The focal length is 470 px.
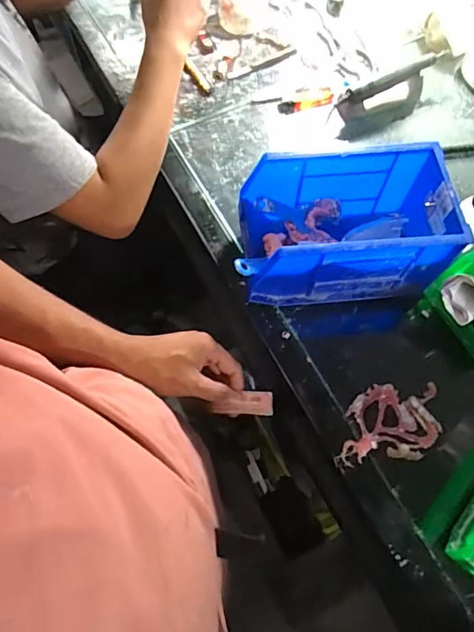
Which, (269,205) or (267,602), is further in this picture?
(267,602)

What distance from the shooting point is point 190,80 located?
2.256 ft

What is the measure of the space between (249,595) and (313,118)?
1082 mm

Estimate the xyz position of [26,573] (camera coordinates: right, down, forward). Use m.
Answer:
(-0.074, 0.090, 0.169)

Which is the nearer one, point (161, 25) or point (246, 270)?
point (246, 270)

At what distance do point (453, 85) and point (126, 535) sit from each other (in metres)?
0.76

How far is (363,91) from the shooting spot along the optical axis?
636 mm

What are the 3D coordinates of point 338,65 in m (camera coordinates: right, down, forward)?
(0.159, -0.393, 0.711)

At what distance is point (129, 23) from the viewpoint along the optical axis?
28.90 inches

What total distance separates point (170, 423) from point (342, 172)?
0.33m

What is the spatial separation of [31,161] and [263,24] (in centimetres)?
46.2

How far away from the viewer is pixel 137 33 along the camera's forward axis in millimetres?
732

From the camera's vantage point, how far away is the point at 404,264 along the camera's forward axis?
0.50 m

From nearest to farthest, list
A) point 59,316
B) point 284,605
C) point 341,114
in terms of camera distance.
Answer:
point 59,316 → point 341,114 → point 284,605

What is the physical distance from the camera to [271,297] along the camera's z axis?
0.54 metres

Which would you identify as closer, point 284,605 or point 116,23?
point 116,23

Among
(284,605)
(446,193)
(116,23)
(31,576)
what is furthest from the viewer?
(284,605)

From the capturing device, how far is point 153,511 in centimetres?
25.8

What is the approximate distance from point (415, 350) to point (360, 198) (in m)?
0.20

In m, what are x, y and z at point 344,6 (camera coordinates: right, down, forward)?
(0.182, -0.524, 0.763)

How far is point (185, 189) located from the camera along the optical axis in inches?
24.46

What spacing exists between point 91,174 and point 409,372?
18.34 inches

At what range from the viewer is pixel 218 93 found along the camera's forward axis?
2.256 ft
